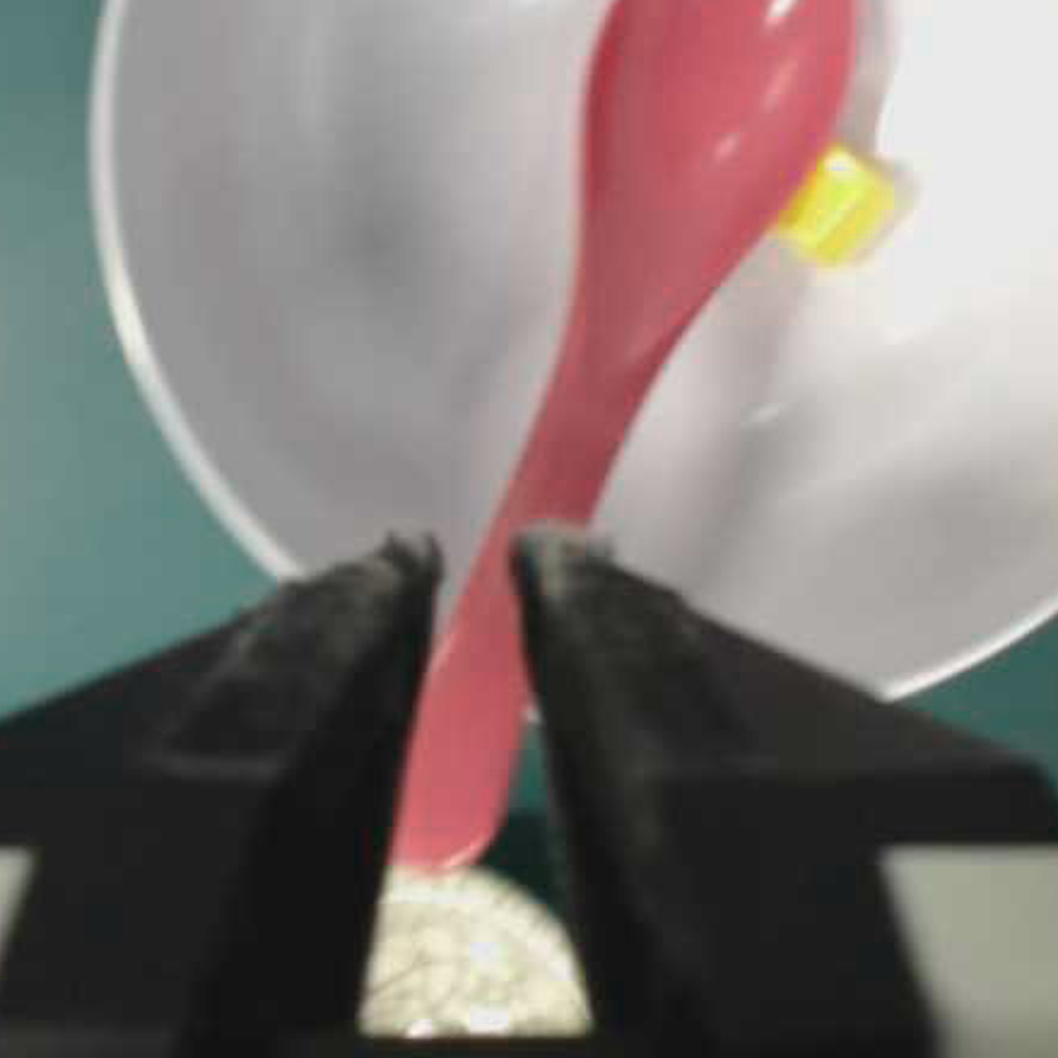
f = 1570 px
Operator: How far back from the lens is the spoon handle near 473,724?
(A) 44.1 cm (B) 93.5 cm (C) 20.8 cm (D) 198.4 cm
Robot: C
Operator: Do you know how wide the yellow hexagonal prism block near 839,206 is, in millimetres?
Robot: 14 mm.
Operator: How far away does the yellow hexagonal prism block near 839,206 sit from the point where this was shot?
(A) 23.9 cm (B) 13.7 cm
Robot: A
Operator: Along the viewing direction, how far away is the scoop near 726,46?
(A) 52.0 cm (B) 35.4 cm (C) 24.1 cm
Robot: C
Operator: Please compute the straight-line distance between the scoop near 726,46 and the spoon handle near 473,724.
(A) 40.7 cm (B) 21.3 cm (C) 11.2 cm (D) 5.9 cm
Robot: C
